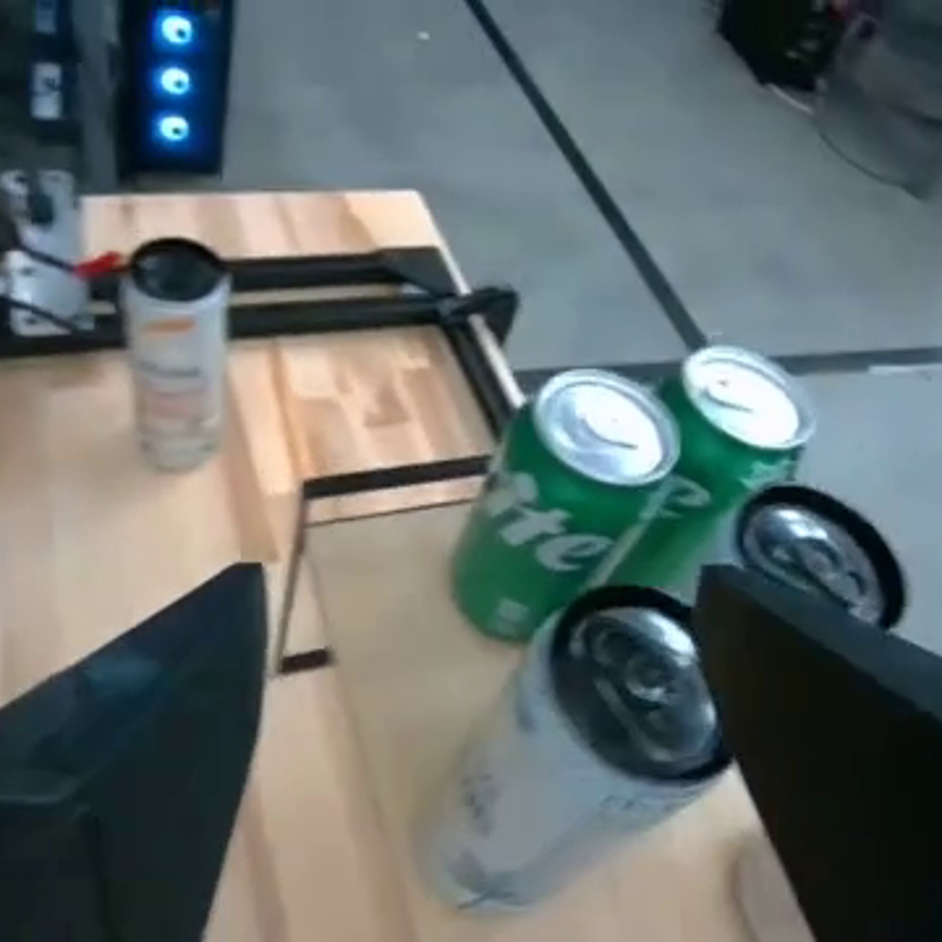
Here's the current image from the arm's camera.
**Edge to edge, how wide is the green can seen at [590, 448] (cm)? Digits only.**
5.5

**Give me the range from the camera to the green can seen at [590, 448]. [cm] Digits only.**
30.4

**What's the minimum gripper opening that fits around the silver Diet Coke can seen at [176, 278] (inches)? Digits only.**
2.2

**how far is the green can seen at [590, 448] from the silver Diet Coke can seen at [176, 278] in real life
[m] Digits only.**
0.280

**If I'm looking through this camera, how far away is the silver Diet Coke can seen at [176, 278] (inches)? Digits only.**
18.8

